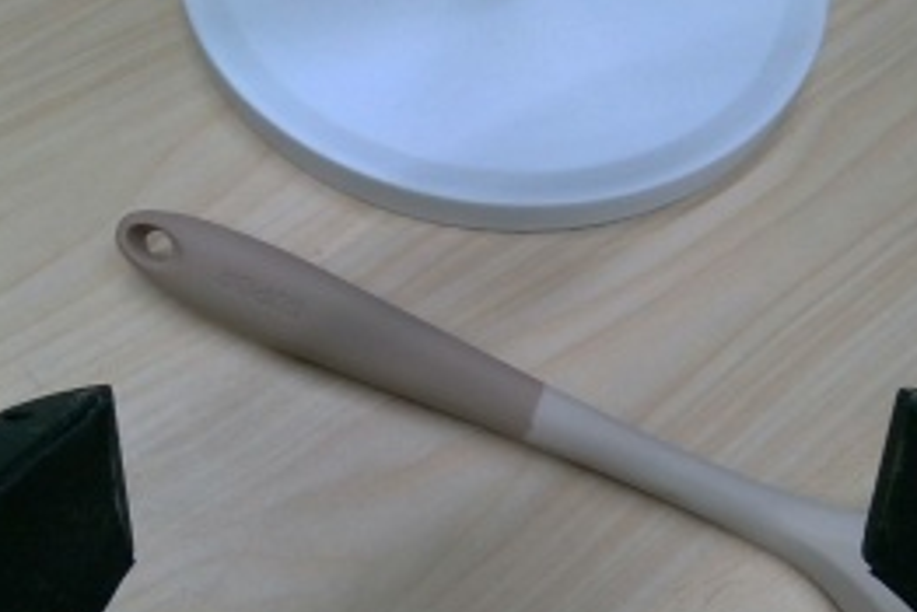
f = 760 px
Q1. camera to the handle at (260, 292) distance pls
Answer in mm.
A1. around 189 millimetres

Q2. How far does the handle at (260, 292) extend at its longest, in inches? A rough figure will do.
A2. around 5 inches

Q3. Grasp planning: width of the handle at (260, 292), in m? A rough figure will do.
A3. around 0.02 metres

